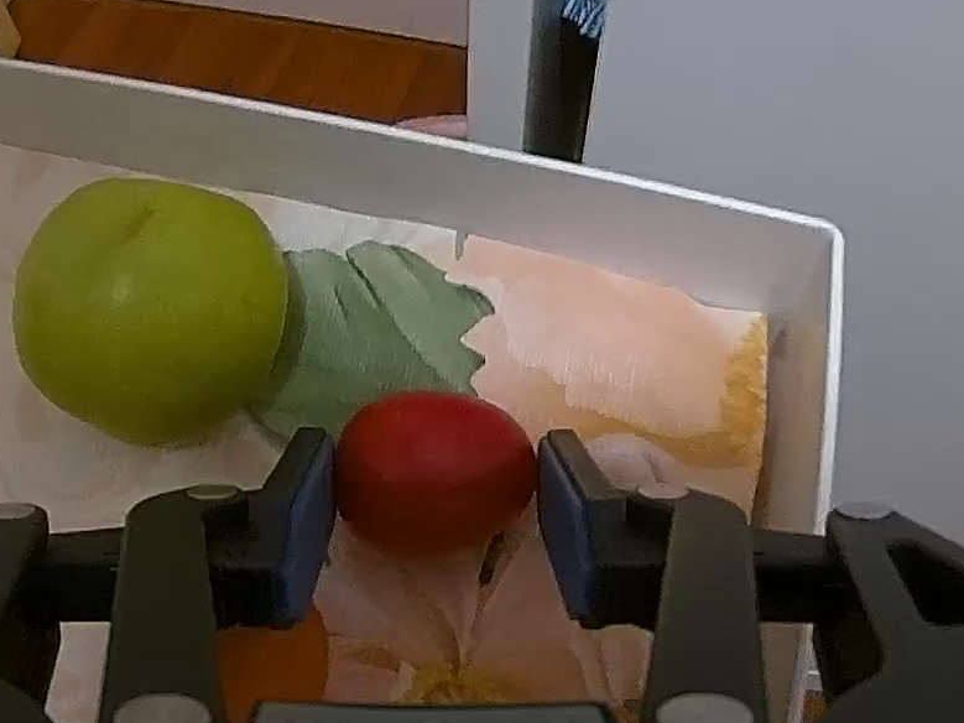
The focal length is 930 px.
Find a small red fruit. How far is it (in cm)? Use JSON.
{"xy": [433, 484], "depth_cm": 13.3}
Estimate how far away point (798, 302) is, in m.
0.173
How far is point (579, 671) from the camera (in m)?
0.151
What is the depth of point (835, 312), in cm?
15.0
